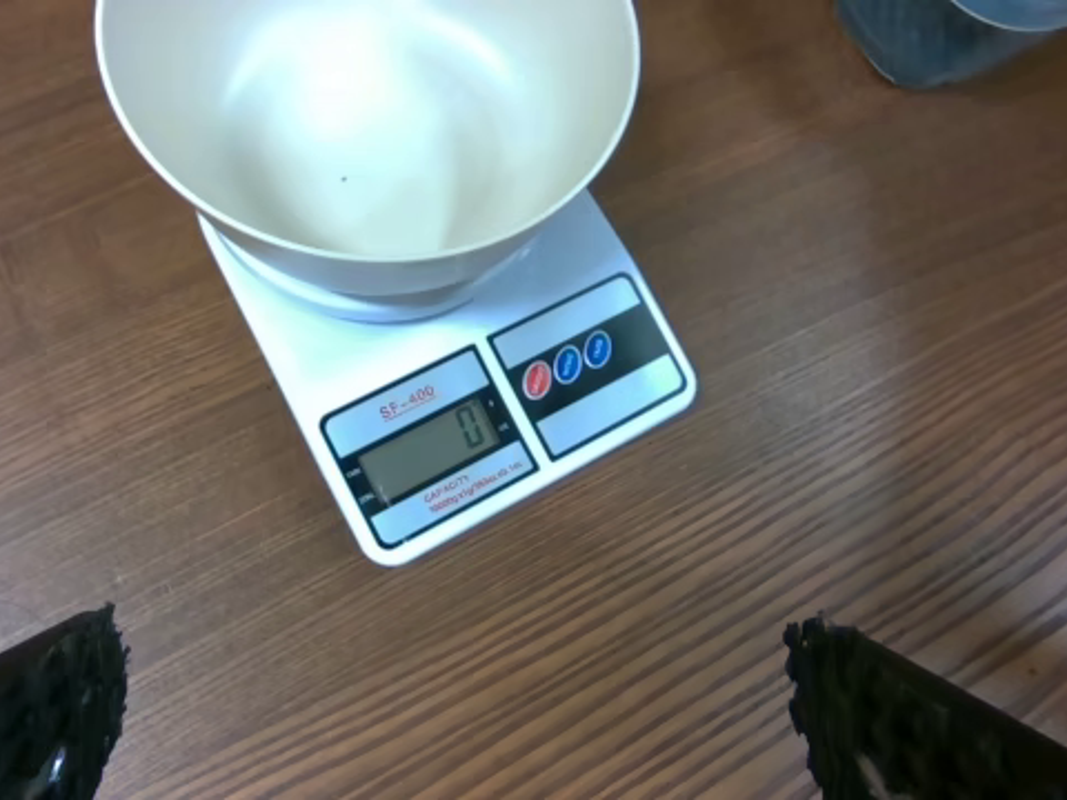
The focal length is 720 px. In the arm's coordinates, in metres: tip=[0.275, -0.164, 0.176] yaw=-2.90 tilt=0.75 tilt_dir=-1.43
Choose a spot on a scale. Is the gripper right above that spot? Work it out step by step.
Scale: at (470, 387)
Where the gripper would land: (425, 631)
Error right in the image: about 0.014 m
Error up in the image: about 0.090 m
Image right, in the arm's axes = (cos(yaw), sin(yaw)) = (cos(-2.90), sin(-2.90)) = (-0.971, -0.239)
Image up, in the arm's axes = (-sin(yaw), cos(yaw)) = (0.239, -0.971)
Move = error right * image right + error up * image up = 0.014 * (-0.971, -0.239) + 0.090 * (0.239, -0.971) = (0.008, -0.091) m
Goal = tip + move = (0.275, -0.164) + (0.008, -0.091) = (0.283, -0.255) m
Distance to move = sqrt(0.008^2 + (-0.091)^2) = 0.091 m
Lined up (within 0.02 m)? 0.091 >= 0.02, so no
